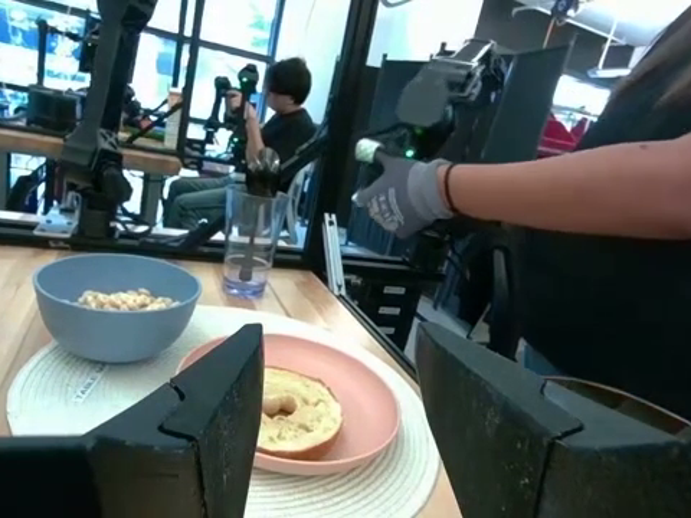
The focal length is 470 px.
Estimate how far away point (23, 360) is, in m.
0.412
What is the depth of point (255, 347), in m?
0.091
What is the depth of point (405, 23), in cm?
388.2
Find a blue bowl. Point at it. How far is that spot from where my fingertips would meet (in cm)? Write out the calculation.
Where the fingertips would meet: pixel (341, 345), depth ≈ 11.0 cm
Blue bowl: pixel (113, 337), depth ≈ 39.5 cm
Forward = object depth − fingertip depth = 39.5 − 11.0 = 28.5 cm
Right of the fingertips ≈ -16.7 cm
Down from the fingertips ≈ 4.3 cm
Total distance = √(forward² + right² + down²) = √(28.5² + (-16.7)² + 4.3²) = 33.3 cm
